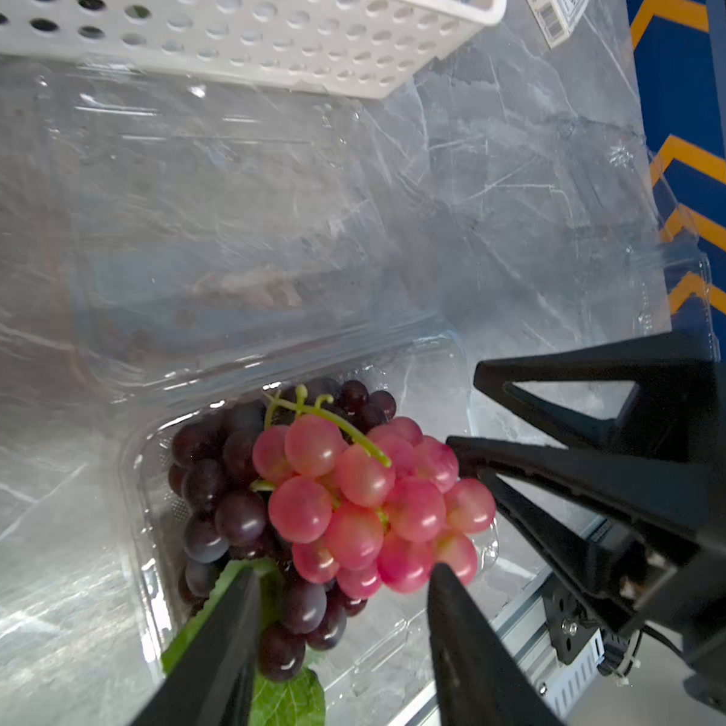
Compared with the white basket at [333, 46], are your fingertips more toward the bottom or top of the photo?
The fingertips are closer to the bottom edge than the white basket at [333, 46].

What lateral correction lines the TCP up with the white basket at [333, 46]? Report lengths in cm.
0.6 centimeters to the left, more or less.

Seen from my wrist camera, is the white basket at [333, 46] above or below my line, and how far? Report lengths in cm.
Jog 12.4 centimeters up.

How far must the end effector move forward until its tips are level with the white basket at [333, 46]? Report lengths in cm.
17.1 centimeters from the fingertips.

